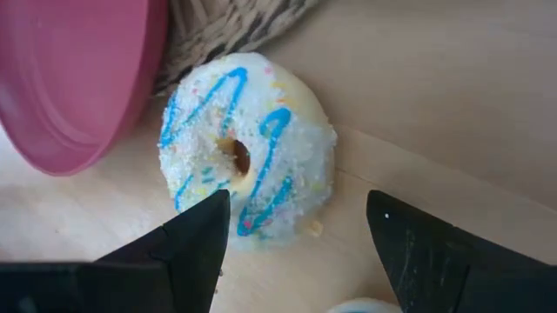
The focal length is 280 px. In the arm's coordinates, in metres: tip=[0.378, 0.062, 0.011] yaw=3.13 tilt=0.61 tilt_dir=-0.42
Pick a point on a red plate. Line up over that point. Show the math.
Red plate: pixel (82, 46)
Going straight down, the gripper lands at: (304, 204)
Offset right in the picture ≈ -0.171 m
Offset up in the picture ≈ 0.082 m
Picture right, in the arm's axes = (cos(yaw), sin(yaw)) = (cos(3.13), sin(3.13)) = (-1.000, 0.012)
Picture up, in the arm's axes = (-sin(yaw), cos(yaw)) = (-0.012, -1.000)
Move = offset right * picture right + offset up * picture up = -0.171 * (-1.000, 0.012) + 0.082 * (-0.012, -1.000) = (0.170, -0.084) m
New position = tip + move = (0.378, 0.062) + (0.170, -0.084) = (0.548, -0.022) m
Distance to move = sqrt(0.170^2 + (-0.084)^2) = 0.190 m
Lined up already (within 0.02 m)? 0.190 >= 0.02, so no
